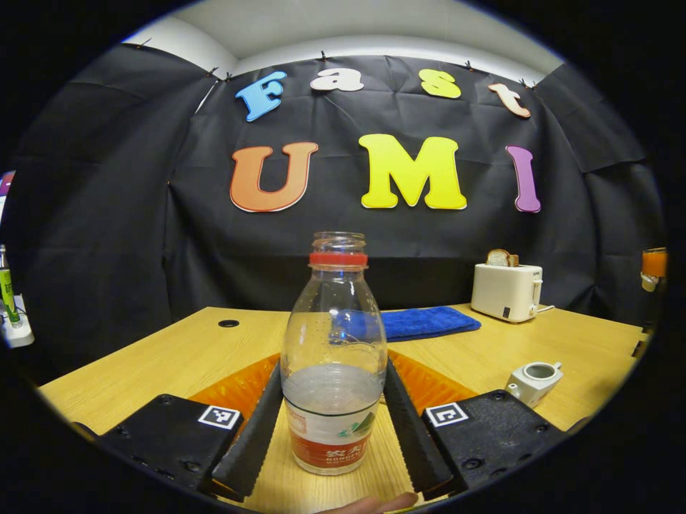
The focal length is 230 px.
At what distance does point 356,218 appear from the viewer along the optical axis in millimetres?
647

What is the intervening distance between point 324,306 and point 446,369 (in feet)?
0.990

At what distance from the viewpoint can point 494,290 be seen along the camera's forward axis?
1.711 feet

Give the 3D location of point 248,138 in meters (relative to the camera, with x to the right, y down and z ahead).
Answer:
(-0.332, -0.482, 0.650)

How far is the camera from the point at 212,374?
24.8 centimetres

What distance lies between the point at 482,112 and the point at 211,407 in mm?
1127

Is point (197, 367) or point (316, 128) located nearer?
point (197, 367)

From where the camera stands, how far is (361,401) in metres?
0.091

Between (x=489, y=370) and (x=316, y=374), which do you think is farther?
(x=489, y=370)

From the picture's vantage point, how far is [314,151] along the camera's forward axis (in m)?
0.654

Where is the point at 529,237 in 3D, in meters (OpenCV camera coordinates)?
(0.700, -0.086, 0.636)

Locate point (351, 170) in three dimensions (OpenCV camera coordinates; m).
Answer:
(0.027, -0.302, 0.655)

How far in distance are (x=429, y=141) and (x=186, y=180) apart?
0.845 metres

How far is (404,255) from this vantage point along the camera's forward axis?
2.095 feet

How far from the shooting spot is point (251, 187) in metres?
0.636

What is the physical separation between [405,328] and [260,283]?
438 millimetres

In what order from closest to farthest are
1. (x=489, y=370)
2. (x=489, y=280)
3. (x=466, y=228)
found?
(x=489, y=370)
(x=489, y=280)
(x=466, y=228)

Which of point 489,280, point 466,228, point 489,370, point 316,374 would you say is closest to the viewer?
point 316,374

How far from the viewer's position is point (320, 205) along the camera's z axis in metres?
0.648

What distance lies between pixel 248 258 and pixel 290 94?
29.25 inches

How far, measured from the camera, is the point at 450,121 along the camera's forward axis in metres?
0.639

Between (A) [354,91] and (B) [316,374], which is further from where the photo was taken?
(A) [354,91]

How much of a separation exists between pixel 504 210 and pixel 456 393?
31.25 inches
